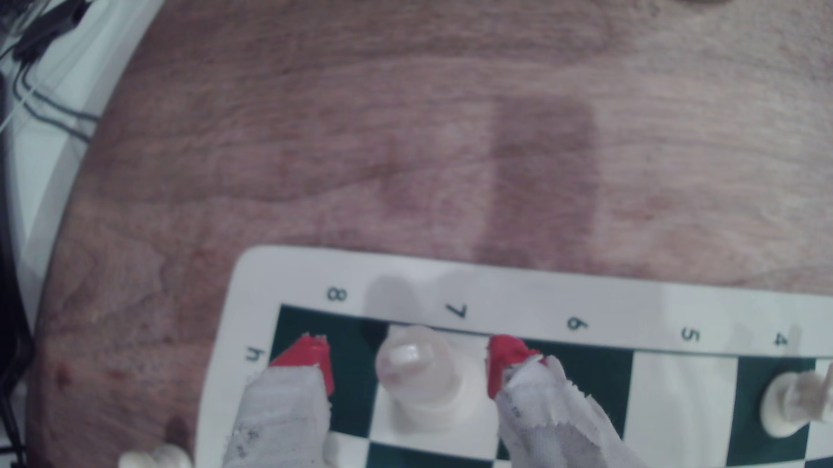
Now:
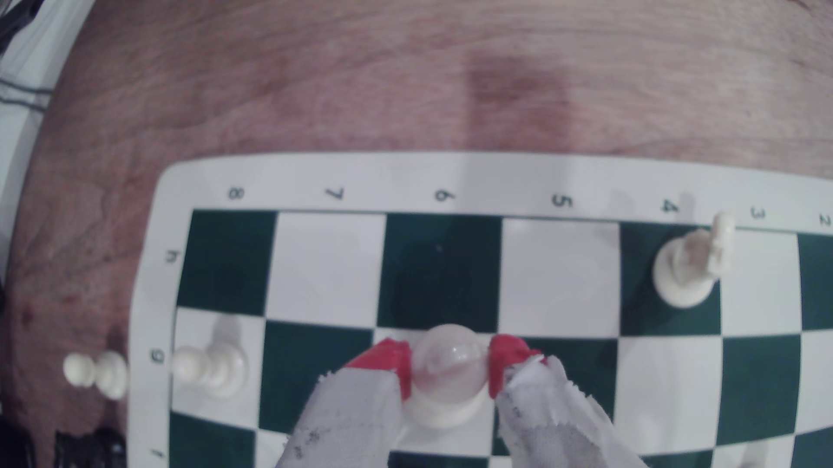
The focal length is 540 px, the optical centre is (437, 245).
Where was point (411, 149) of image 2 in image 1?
[543, 268]
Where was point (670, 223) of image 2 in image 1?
[779, 356]
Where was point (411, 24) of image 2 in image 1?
[539, 118]
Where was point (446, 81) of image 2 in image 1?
[580, 192]
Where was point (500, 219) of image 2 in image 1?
[631, 352]
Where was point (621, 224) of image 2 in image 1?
[740, 358]
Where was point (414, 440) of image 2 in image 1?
out of view
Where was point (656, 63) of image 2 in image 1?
[775, 184]
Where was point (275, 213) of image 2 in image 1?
[385, 324]
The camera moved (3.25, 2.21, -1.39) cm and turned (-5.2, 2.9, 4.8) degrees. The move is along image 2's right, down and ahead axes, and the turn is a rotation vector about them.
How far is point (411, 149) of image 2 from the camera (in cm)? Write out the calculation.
Match in image 1: (543, 268)
Lens distortion: small
With the camera's turn undone = (543, 268) rotated by (5.2, -2.9, -4.8) degrees = (514, 211)
Shift in x = 514 - 411 = 103 px
Pixels from centre = 514 - 437 = 77 px
Depth = (focal length * move right - pixels from centre * move ahead) / shift = (540 * 3.25 - 77 * (-1.39)) / 103 = (1755 - (-107.03)) / 103 = 1862.03 / 103 = 18.1 cm
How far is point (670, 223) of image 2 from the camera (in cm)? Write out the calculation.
Match in image 1: (779, 356)
Lens distortion: too large to triangulate
Depth ≈ 16.1 cm
